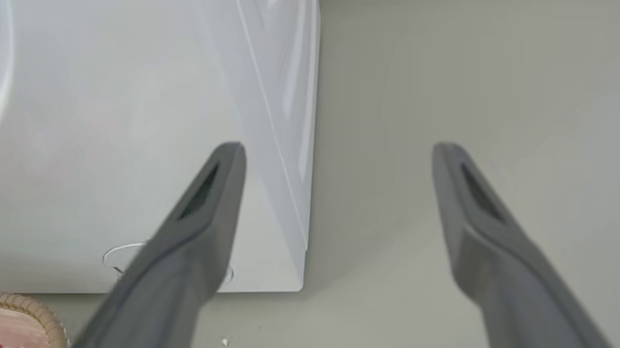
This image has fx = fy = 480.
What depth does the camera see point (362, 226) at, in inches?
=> 21.9 inches
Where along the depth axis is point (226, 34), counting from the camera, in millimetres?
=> 262 millimetres
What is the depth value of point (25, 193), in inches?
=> 14.0 inches
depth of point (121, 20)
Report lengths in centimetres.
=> 22.7 centimetres
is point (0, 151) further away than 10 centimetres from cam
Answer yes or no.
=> Yes
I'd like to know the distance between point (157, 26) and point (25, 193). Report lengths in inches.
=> 8.0 inches
